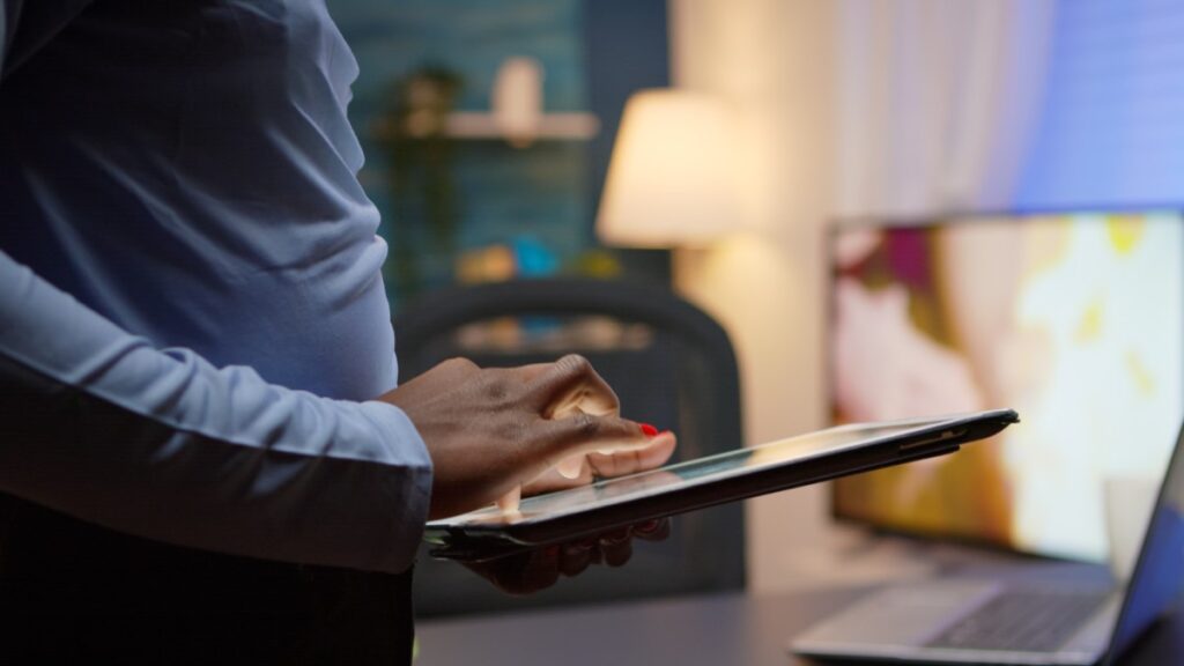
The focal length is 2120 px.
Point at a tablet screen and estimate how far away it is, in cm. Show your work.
Pixel: (692, 471)
Endpoints: (436, 524), (947, 417)
Span in the image = sqrt((947 - 436)^2 + (524 - 417)^2) = 522 px
True span ≈ 22.6 cm
Depth = focal length * true span / span in the image = 2120 * 22.6 / 522 = 91.8 cm
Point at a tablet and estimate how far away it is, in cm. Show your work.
Pixel: (703, 485)
Endpoints: (429, 541), (1016, 419)
Span in the image = sqrt((1016 - 429)^2 + (541 - 419)^2) = 600 px
True span ≈ 25.0 cm
Depth = focal length * true span / span in the image = 2120 * 25.0 / 600 = 88.3 cm
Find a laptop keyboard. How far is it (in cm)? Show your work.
Pixel: (1022, 621)
Endpoints: (930, 643), (1104, 598)
Span in the image = sqrt((1104 - 930)^2 + (643 - 598)^2) = 180 px
True span ≈ 12.5 cm
Depth = focal length * true span / span in the image = 2120 * 12.5 / 180 = 147.2 cm
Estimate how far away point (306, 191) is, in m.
0.910
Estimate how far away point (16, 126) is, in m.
0.869
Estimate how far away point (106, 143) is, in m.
0.877
